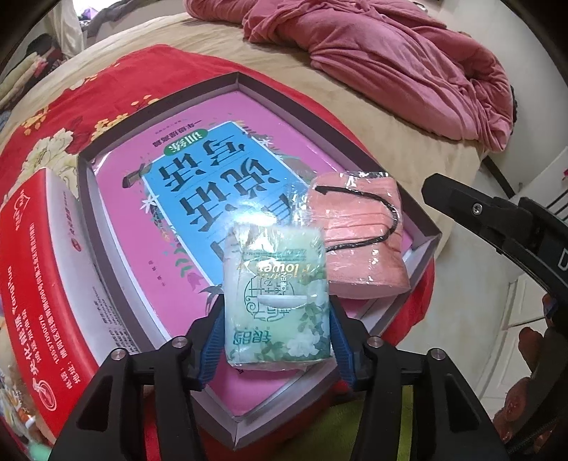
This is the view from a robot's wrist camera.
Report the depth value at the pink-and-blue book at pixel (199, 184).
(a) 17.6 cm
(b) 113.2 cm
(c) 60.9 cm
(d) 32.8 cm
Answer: a
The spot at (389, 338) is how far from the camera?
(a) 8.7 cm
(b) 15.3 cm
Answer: b
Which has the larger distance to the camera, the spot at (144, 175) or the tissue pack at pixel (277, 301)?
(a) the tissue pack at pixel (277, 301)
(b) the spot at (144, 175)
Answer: b
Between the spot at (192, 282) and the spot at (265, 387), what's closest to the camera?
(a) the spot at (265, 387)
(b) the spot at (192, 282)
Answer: a
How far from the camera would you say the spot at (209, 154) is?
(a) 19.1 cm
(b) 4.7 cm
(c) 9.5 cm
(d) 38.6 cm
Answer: a
